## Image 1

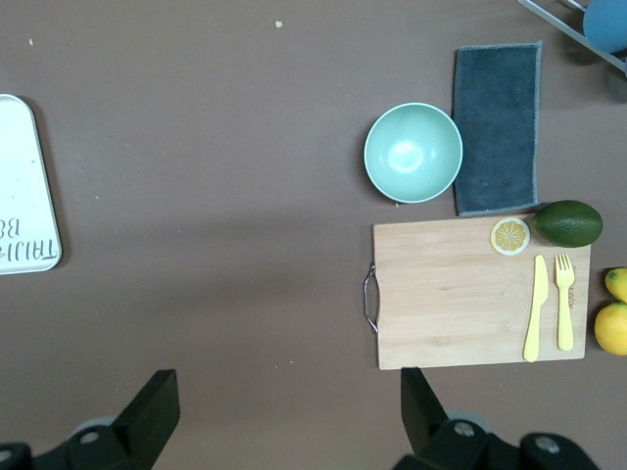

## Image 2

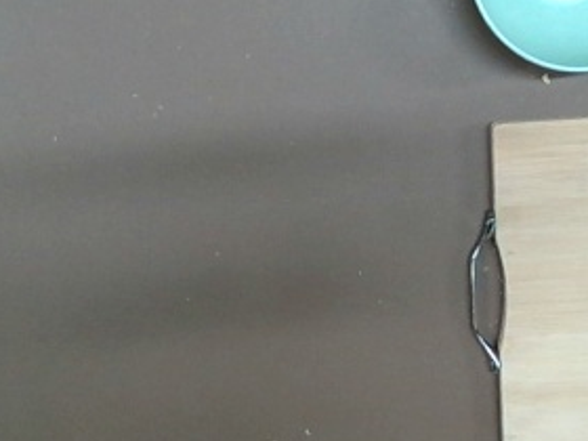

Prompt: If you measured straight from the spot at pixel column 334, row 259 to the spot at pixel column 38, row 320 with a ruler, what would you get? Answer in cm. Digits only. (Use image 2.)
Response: 22

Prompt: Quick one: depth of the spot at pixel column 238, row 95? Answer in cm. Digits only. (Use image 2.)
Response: 55

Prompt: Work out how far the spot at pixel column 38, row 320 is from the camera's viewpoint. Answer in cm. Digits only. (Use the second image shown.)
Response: 61

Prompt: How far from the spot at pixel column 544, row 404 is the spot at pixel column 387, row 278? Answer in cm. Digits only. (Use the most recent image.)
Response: 14

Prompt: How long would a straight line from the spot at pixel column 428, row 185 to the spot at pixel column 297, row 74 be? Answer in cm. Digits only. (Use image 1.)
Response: 25

